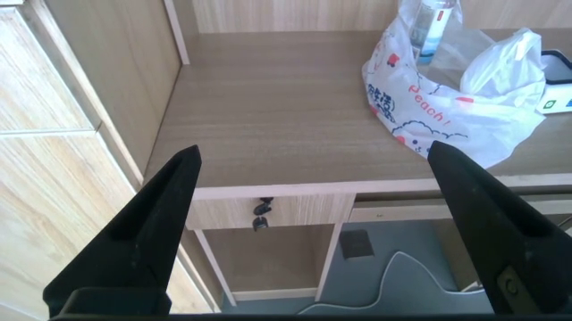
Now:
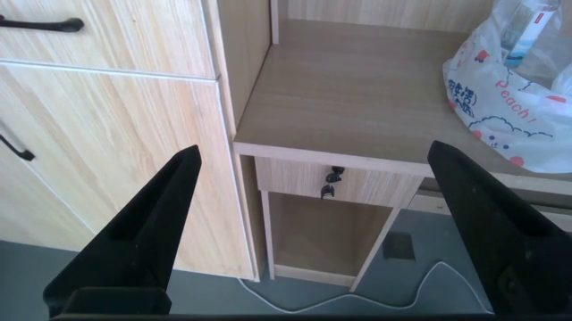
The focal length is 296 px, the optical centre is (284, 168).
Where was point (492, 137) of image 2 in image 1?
[415, 142]
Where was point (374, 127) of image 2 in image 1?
[297, 147]
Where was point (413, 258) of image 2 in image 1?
[372, 253]
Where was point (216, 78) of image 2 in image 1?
[96, 128]
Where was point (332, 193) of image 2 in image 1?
[265, 224]
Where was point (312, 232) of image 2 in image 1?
[267, 249]
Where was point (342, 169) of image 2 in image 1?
[270, 199]
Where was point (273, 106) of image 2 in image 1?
[186, 139]
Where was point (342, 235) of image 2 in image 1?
[299, 246]
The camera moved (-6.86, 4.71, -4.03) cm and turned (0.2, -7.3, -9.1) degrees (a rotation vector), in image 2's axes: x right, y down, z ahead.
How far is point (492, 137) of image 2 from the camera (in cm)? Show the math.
In image 1: (415, 142)
Lens distortion: small
Without the rotation = (415, 142) rotated by (-0.2, 7.3, 9.1) degrees = (466, 167)
Disparity in y = 167 - 137 = 30 px
Pixels from centre = 167 - 168 = -1 px
Depth = (focal length × move down - pixels from centre × move ahead) / disparity = (296 × 4.71 - (-1) × (-4.03)) / 30 = (1394.16 - 4.03) / 30 = 1390.13 / 30 = 46.3 cm
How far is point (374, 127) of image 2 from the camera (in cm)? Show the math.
In image 1: (297, 147)
Lens distortion: small
Without the rotation = (297, 147) rotated by (-0.2, 7.3, 9.1) degrees = (338, 153)
Disparity in x = 338 - 374 = -36 px
Pixels from centre = 338 - 284 = 54 px
Depth = (focal length × move right - pixels from centre × move ahead) / disparity = (296 × (-6.86) - 54 × (-4.03)) / (-36) = (-2030.56 - (-217.62)) / (-36) = -1812.94 / (-36) = 50.4 cm
